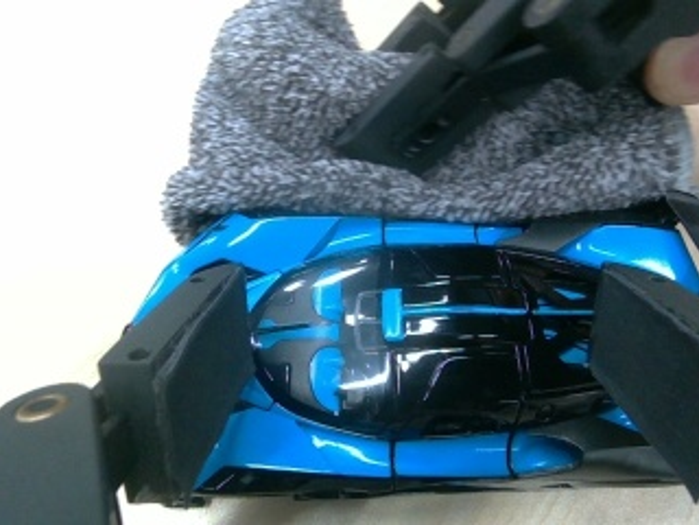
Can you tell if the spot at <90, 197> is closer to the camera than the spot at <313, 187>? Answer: no
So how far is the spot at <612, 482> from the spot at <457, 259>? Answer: 54mm
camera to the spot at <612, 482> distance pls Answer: 88mm
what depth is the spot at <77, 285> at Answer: 137mm
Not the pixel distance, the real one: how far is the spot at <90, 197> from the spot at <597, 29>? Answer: 145mm
